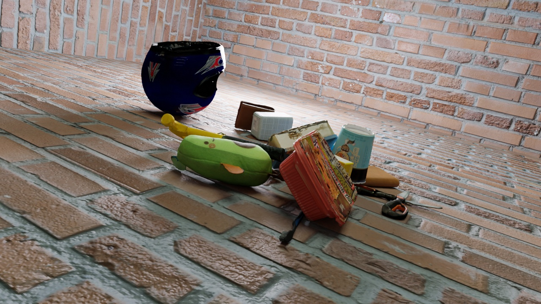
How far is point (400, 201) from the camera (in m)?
0.878
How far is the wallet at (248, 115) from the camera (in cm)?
132.7
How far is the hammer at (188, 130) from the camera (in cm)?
92.0
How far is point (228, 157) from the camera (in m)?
0.744
